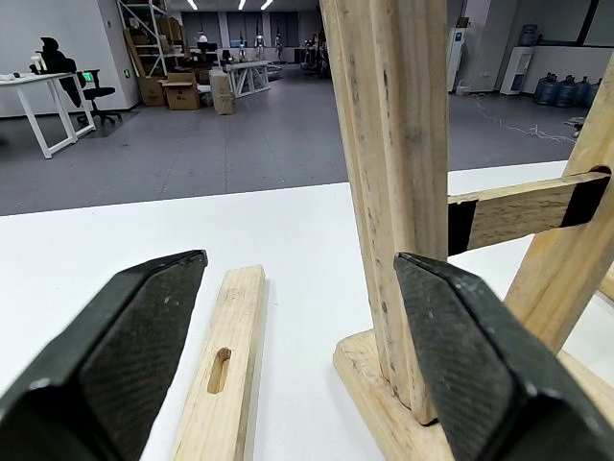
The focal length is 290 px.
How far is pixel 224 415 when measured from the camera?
165mm

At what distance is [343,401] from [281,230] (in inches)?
8.83

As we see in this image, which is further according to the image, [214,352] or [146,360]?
[214,352]

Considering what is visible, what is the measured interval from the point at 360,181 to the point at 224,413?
5.80 inches

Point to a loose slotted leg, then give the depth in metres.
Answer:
(225,385), 0.178 metres

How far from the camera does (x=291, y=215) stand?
1.320 feet

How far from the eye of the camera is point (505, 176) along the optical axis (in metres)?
0.517

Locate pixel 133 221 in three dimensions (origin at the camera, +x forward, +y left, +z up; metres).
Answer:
(0.387, 0.232, 0.032)

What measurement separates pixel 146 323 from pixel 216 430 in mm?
126

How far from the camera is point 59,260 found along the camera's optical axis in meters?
0.318

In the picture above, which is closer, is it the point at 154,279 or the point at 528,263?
the point at 154,279

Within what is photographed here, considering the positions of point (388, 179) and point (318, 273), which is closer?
point (388, 179)

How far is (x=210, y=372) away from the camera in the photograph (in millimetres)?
187

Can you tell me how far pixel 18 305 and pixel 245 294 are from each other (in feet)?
0.699

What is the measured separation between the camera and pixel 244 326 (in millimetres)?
215

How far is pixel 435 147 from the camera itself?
0.091 meters

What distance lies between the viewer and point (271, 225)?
38.2cm

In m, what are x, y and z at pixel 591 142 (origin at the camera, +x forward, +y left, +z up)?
(0.134, -0.133, 0.048)
